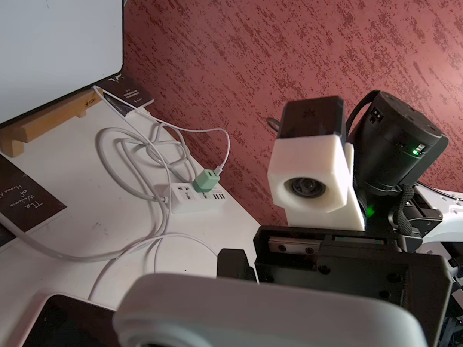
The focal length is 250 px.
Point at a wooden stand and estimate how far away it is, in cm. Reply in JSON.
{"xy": [23, 131], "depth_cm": 31.2}
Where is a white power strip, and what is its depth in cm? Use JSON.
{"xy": [187, 200], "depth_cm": 50.5}
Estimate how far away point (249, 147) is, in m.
0.716
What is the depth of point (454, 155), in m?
0.654
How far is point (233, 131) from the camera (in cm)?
70.3
